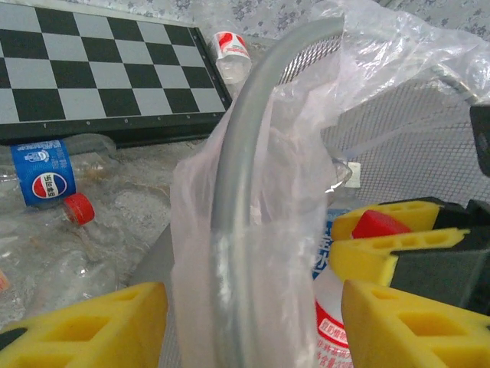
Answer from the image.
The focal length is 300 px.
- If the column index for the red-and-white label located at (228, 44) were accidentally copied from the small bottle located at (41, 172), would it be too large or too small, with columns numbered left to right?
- Too small
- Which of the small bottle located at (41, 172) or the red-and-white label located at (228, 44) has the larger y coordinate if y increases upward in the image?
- The red-and-white label
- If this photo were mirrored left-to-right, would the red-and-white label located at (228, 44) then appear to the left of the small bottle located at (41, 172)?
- Yes
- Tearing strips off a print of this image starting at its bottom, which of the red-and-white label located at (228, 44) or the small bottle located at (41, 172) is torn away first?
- The small bottle
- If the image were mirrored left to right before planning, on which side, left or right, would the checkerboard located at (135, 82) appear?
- Right
